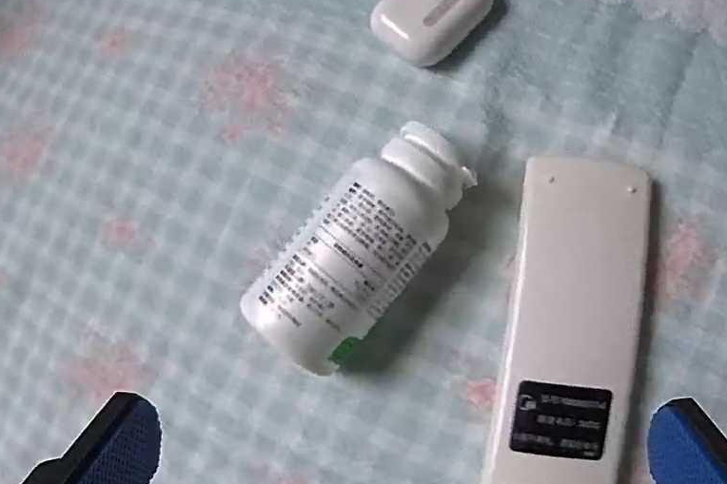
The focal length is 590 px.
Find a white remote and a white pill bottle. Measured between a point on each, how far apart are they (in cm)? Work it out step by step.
White remote: at (583, 242), depth ≈ 23.5 cm
White pill bottle: at (361, 247), depth ≈ 22.0 cm
Offset in the image plane ≈ 9.0 cm
Depth offset = 23.5 - 22.0 = 1.5 cm
Straight-line distance = √(offset in the image plane² + depth offset²) = √(9.0² + 1.5²) = 9.1 cm
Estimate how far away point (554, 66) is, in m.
0.266
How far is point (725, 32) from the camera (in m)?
0.255
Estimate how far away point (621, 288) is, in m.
0.230
